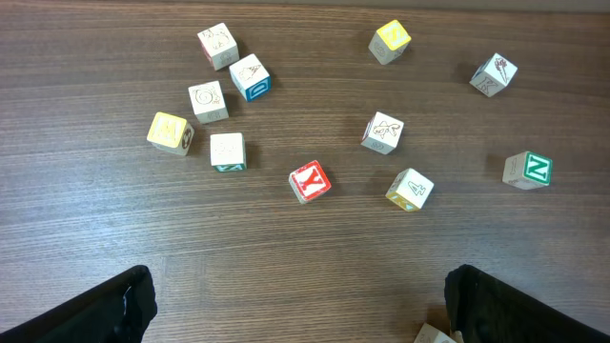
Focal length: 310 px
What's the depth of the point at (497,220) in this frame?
Approximately 33.2 cm.
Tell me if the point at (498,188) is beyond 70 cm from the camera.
no
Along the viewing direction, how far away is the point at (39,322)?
I'd estimate 6.1 cm.
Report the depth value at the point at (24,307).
27.3 cm or so.
